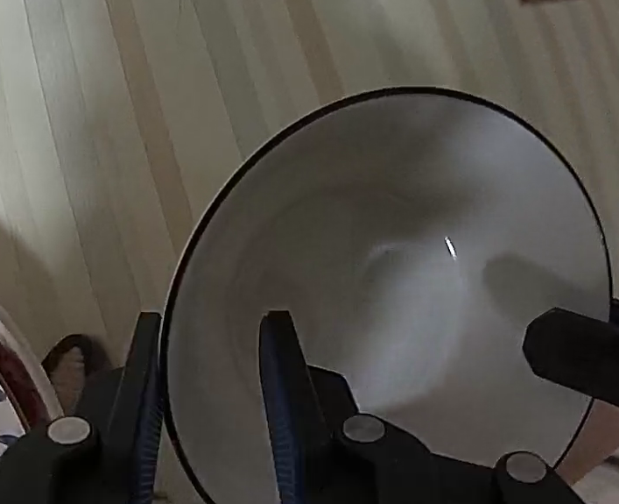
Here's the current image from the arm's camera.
**Question:** Work out whether the striped table at (49, 11) or the spot at pixel (373, 195) is the more distant one.
**Answer:** striped table at (49, 11)

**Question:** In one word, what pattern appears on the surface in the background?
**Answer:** Stripes

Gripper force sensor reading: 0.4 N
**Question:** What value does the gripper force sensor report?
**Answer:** 0.4 N

**Question:** Has the spot at pixel (477, 280) got more than 10 cm of space between it and the camera? Reply YES or NO.
**Answer:** YES

**Question:** What distance is the spot at pixel (75, 273) from the camera at in cm?
**Answer:** 19.9

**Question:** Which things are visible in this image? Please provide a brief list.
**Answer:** White bowl, black gripper jaws, striped surface, part of another dish

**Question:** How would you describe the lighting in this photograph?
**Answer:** The lighting is rather dim, with soft shadows and a small bright reflection.

